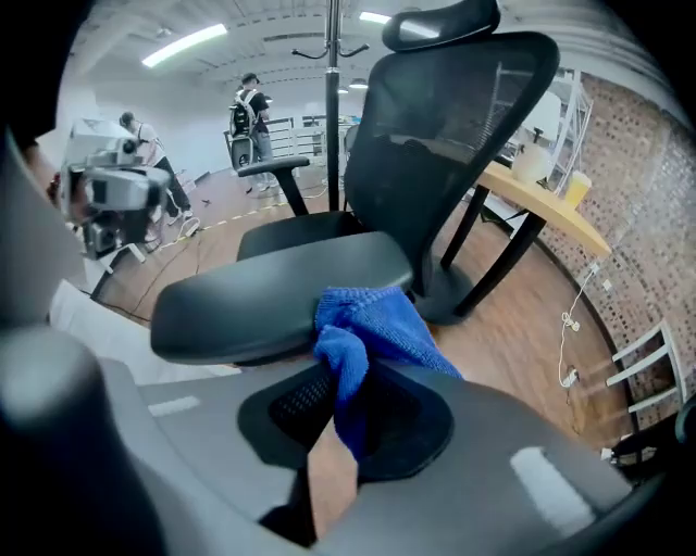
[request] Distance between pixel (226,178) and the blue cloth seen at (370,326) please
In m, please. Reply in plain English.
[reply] A string stretched from pixel (226,178) to the blue cloth seen at (370,326) would measure 3.983 m.
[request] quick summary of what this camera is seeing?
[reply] A gripper is holding a blue cloth by the armrest of a black mesh office chair, with a wooden table, a brick wall and two people in the room behind.
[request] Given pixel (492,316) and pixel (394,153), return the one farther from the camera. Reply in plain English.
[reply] Of pixel (492,316) and pixel (394,153), the one farther from the camera is pixel (492,316).
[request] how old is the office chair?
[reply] The photo doesn't show the chair's age, so I can't tell.
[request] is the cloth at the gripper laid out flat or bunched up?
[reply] bunched up
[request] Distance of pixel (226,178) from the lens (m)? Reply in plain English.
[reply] Pixel (226,178) is at a depth of 2.519 m.
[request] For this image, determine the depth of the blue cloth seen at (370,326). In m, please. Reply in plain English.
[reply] The depth of the blue cloth seen at (370,326) is 0.100 m.
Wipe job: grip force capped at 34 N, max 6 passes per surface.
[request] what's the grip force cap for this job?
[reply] 34 N
